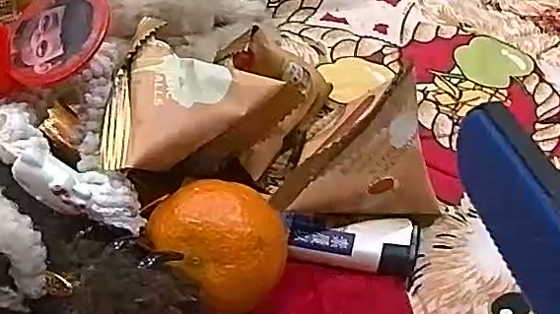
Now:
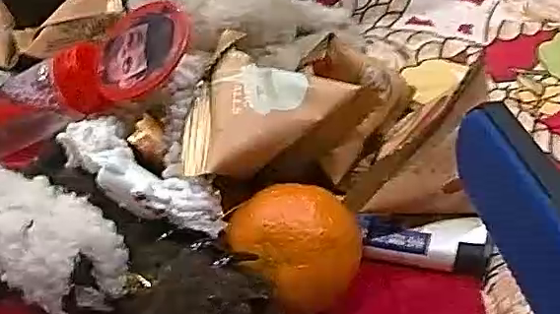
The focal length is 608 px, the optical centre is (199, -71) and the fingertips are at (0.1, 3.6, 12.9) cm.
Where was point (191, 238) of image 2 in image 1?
[112, 236]
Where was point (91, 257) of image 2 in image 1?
[9, 255]
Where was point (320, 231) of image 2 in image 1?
[248, 230]
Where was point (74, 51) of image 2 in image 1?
out of view
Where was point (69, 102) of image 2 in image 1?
out of view
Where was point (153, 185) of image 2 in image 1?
[73, 179]
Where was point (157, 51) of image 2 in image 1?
[74, 36]
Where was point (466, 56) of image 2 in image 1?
[383, 56]
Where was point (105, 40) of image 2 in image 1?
[17, 22]
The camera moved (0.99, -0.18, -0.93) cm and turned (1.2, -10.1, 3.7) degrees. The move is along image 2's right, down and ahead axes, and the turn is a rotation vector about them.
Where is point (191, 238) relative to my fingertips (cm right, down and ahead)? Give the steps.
In image 1: (112, 236)
Lens distortion: too large to triangulate
Depth by eye ≈ 15.2 cm
Right of the camera ≈ -0.2 cm
Down from the camera ≈ 8.5 cm
From the fingertips = (right, down, depth) - fingertips = (-0.2, 8.5, 15.2) - (0.1, 3.6, 12.9) = (-0.3, 4.9, 2.3) cm
Between the fingers? no
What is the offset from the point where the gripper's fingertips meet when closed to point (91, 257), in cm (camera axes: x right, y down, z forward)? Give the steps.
In image 1: (9, 255)
Lens distortion: too large to triangulate
Depth by eye ≈ 13.7 cm
Right of the camera ≈ -2.8 cm
Down from the camera ≈ 8.4 cm
From the fingertips = (right, down, depth) - fingertips = (-2.8, 8.4, 13.7) - (0.1, 3.6, 12.9) = (-2.9, 4.8, 0.8) cm
Between the fingers? no
